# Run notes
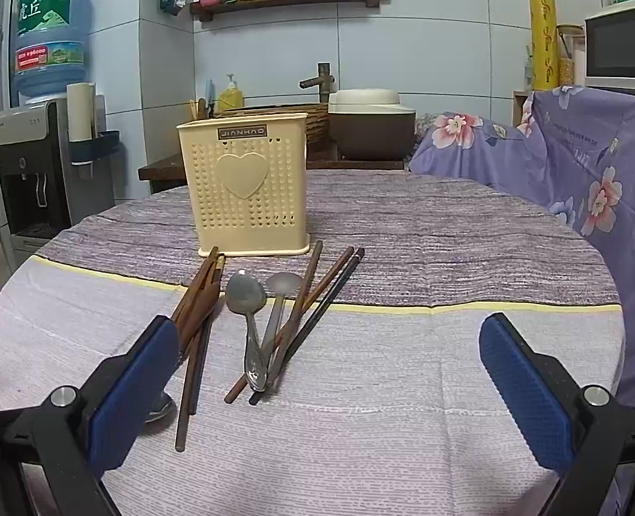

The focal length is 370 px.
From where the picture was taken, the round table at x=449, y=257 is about 39.4 centimetres away.
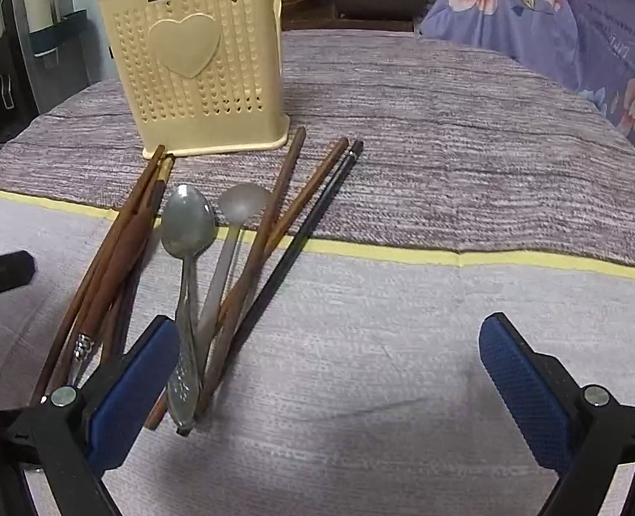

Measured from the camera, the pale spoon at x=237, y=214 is 23.6 centimetres away.
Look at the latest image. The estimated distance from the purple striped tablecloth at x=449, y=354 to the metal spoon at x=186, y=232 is 16.1 centimetres.
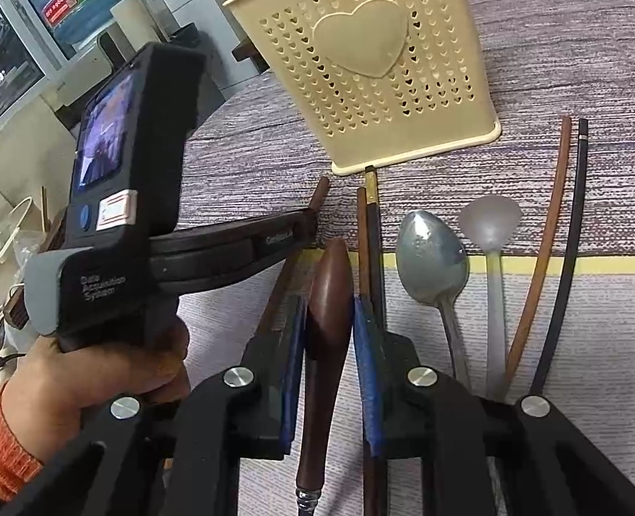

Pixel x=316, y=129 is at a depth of 25.4 centimetres.
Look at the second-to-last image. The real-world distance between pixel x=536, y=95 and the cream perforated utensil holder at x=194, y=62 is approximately 37.3 centimetres.
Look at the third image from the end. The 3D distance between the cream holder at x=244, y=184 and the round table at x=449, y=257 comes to 23.8 centimetres.
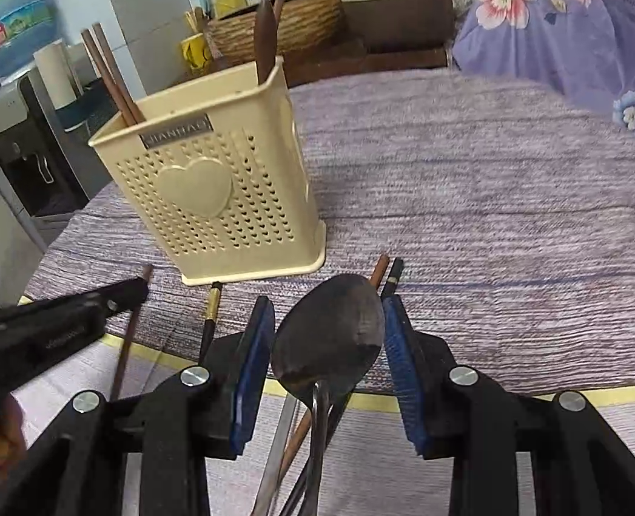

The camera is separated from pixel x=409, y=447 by 18.7 centimetres.
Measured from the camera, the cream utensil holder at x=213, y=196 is 24.9 centimetres away.
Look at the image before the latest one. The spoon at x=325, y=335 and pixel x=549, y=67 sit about 29.7 centimetres from each other.
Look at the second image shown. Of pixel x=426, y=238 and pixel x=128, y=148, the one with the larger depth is pixel x=128, y=148.
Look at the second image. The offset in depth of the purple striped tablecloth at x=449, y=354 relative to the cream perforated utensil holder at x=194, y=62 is -7.8 centimetres.
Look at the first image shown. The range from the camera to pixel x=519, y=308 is 28.8 centimetres.
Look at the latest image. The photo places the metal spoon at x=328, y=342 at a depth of 11.9 centimetres.
